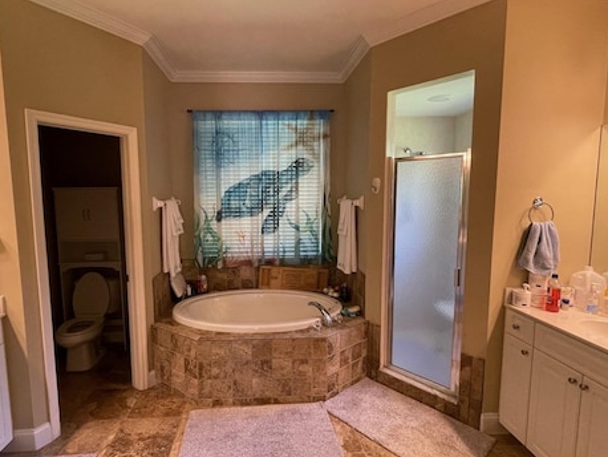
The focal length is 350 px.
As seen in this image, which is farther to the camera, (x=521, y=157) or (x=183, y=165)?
(x=183, y=165)

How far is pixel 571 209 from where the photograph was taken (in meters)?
2.34

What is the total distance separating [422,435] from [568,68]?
2464 mm

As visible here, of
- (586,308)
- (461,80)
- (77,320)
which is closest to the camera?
(586,308)

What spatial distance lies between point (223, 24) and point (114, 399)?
2960mm

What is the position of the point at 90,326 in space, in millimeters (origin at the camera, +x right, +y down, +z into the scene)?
(-2028, 928, 3092)

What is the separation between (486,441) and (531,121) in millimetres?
2028

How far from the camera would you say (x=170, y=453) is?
2062 millimetres

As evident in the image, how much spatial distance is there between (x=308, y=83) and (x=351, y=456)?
3240 mm

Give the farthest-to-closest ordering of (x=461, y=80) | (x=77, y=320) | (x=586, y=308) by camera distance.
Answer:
1. (x=77, y=320)
2. (x=461, y=80)
3. (x=586, y=308)

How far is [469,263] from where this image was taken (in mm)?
2404

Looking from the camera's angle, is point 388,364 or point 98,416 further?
point 388,364

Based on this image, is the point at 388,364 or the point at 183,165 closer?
the point at 388,364

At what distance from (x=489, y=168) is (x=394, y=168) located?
0.70 metres

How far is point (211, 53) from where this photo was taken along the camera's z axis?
2.99 meters

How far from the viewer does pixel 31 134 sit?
1921mm

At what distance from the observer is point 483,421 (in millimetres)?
2385

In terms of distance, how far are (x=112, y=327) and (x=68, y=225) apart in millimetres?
1183

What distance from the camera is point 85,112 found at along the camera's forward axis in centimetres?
222

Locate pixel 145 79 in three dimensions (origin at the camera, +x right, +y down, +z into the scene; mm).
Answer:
(-1276, -1189, 2661)

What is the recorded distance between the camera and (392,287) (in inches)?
114

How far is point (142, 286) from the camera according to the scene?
8.68ft

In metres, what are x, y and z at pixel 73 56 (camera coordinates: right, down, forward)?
(-1.52, -1.12, 2.14)
